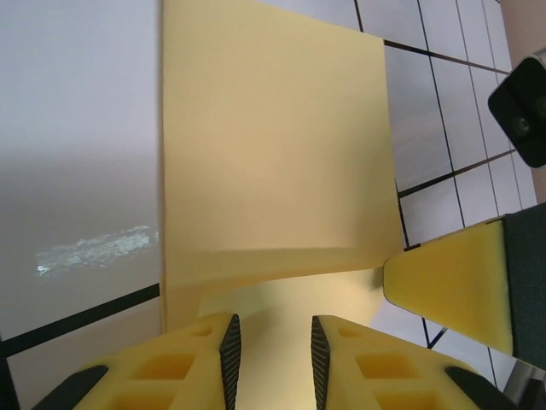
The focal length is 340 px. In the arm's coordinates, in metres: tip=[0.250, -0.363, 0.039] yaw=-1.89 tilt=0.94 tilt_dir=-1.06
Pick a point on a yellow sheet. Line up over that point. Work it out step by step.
Yellow sheet: at (279, 171)
Going straight down, the gripper lands at: (214, 317)
Offset right in the image ≈ 0.030 m
Offset up in the image ≈ 0.058 m
Image right, in the arm's axes = (cos(yaw), sin(yaw)) = (cos(-1.89), sin(-1.89)) = (-0.314, -0.949)
Image up, in the arm's axes = (-sin(yaw), cos(yaw)) = (0.949, -0.314)
Move = offset right × image right + offset up × image up = 0.030 × (-0.314, -0.949) + 0.058 × (0.949, -0.314) = (0.046, -0.047) m
New position = tip + move = (0.250, -0.363) + (0.046, -0.047) = (0.296, -0.410) m
Distance to move = √(0.046² + (-0.047)²) = 0.066 m
Lined up before moving (within 0.02 m)? 0.066 ≥ 0.02, so no
